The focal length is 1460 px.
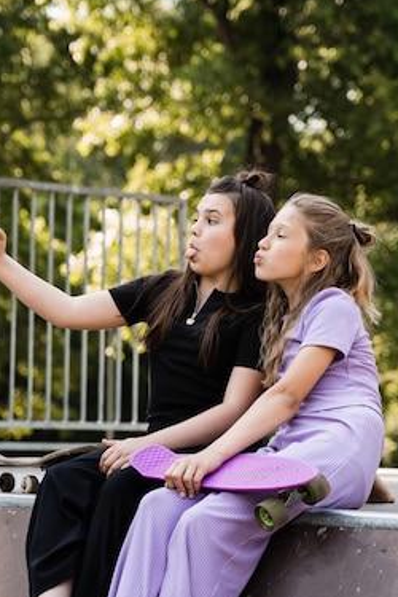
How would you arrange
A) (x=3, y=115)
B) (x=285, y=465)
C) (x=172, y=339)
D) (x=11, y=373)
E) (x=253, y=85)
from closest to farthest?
(x=285, y=465) → (x=172, y=339) → (x=11, y=373) → (x=253, y=85) → (x=3, y=115)

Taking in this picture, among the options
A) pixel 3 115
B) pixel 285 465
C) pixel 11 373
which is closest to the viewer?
pixel 285 465

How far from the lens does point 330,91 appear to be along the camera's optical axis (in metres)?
19.5

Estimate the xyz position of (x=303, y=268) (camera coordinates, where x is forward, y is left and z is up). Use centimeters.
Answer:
(409, -29, 8)

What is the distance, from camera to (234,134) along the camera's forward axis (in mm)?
20082

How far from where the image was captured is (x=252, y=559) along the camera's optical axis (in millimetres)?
3621

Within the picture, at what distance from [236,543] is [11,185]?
512 cm

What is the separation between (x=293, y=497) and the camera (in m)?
3.62

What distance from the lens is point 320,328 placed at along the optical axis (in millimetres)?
3857

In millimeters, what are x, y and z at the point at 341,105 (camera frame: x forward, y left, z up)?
(19655, -1904, 2576)

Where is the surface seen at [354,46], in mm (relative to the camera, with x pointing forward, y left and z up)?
(18543, -1954, 3170)

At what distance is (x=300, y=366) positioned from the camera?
3.79 metres

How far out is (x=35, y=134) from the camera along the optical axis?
929 inches

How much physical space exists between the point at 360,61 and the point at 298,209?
14.9 metres

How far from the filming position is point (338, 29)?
18336 mm

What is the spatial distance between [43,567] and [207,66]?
1526 centimetres

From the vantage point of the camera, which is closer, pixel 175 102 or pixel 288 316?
pixel 288 316

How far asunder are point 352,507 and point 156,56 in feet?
56.2

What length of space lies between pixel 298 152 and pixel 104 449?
16.5 meters

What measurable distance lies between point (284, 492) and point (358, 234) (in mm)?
933

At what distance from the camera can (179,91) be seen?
1996cm

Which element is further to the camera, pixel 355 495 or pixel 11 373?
pixel 11 373
